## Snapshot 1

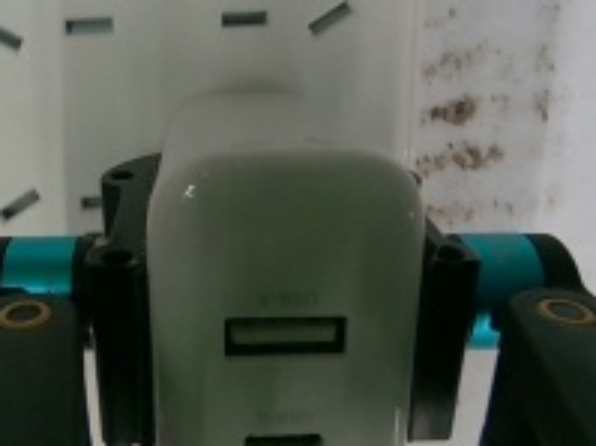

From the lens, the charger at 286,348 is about 7.7 cm away.
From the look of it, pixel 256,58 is 10.8 cm from the camera.
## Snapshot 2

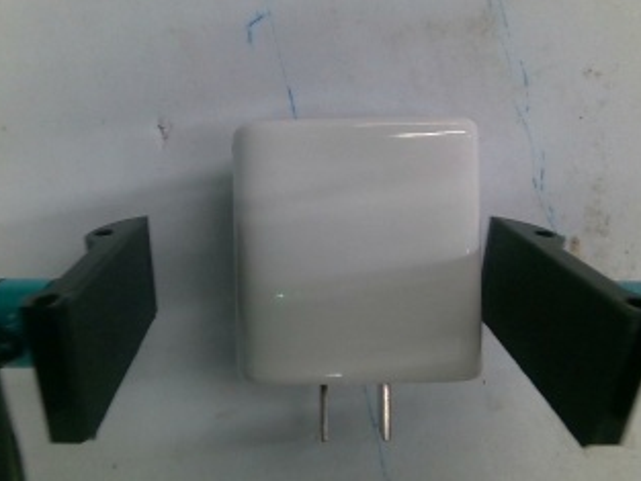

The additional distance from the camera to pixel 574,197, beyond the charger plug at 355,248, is 3.2 cm.
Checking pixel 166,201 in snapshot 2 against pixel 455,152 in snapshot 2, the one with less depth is pixel 455,152 in snapshot 2.
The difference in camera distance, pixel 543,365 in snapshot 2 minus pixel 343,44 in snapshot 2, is -3.1 cm.
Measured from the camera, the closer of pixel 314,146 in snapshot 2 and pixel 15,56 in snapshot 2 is pixel 314,146 in snapshot 2.
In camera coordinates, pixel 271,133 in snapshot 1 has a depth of 7.8 cm.
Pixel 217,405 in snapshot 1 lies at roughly 7.7 cm from the camera.
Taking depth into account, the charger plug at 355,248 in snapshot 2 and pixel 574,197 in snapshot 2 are 6.4 cm apart.
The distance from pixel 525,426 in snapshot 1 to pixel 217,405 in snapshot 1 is 3.4 cm.
